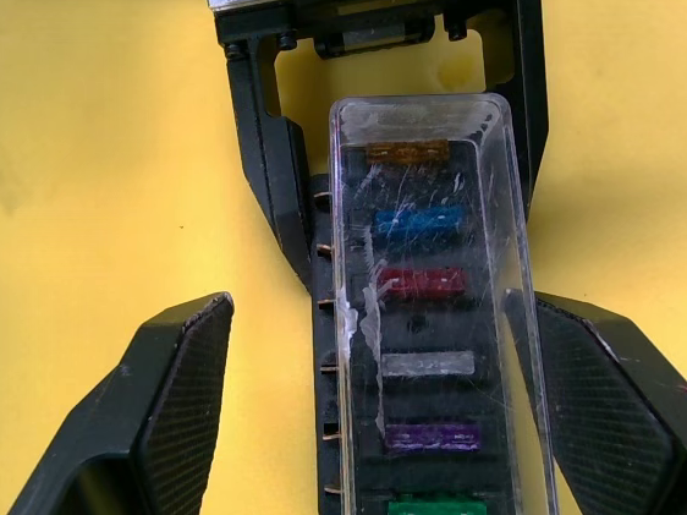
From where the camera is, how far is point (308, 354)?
135 mm

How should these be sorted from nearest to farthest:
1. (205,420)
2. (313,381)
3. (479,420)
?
1. (205,420)
2. (479,420)
3. (313,381)

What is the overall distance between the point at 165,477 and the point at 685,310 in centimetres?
13.8

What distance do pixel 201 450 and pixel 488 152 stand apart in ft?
0.300

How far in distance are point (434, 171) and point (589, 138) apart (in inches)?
2.39

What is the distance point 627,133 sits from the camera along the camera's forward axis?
14.6cm

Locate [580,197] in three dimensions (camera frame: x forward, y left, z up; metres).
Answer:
(0.142, -0.070, 0.018)

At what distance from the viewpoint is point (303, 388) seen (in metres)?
0.133

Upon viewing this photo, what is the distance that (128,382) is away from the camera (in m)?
0.066

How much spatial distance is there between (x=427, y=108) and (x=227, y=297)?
0.204 feet

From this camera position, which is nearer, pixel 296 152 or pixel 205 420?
pixel 205 420

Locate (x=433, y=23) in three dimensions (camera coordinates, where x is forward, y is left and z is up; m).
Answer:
(0.148, -0.028, 0.072)

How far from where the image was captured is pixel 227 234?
0.145m

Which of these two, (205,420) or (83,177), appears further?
(83,177)

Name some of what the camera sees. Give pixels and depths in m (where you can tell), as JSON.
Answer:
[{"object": "fuse box", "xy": [331, 340]}, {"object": "small fuses", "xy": [421, 280], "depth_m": 0.114}, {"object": "clear cover", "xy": [433, 329]}]

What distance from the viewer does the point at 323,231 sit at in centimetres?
13.3

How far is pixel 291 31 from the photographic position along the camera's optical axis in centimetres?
12.4

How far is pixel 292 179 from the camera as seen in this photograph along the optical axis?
0.128m
